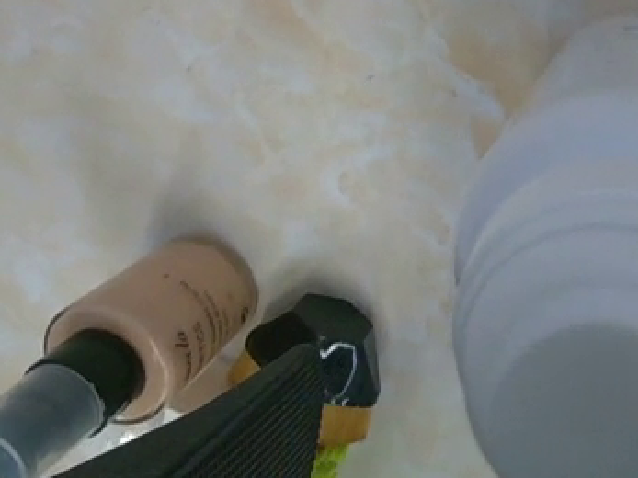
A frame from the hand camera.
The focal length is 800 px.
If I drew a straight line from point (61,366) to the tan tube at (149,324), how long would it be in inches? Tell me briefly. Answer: That's roughly 0.9 inches.
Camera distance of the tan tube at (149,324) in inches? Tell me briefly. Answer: It's roughly 8.7 inches from the lens.
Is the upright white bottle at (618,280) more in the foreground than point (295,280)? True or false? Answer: true
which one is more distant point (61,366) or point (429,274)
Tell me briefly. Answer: Point (429,274) is the more distant one.
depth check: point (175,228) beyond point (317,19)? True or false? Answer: true
